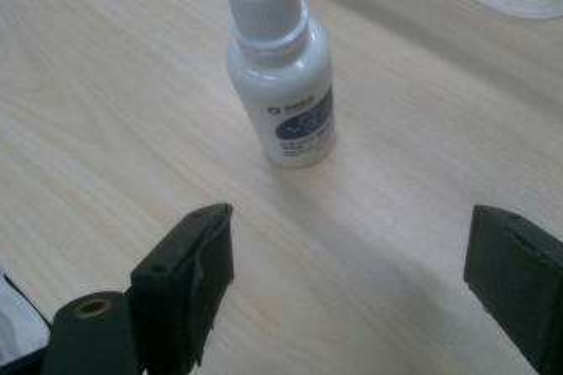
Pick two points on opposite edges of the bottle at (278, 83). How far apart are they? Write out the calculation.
Real size ≈ 2.9 cm
Edges: (232, 83), (331, 83)
Size in pixels = 331 − 232 = 99 px
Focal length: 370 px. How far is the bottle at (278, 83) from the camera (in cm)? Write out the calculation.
Distance from the camera = focal length × real size ÷ size in pixels = 370 × 2.9 ÷ 99 = 10.8 cm
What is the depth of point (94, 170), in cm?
15.6
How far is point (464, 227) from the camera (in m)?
0.135
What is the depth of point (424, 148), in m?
0.145
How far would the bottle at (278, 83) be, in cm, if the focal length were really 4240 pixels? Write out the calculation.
Distance from the camera = focal length × real size ÷ size in pixels = 4240 × 2.9 ÷ 99 = 124.2 cm
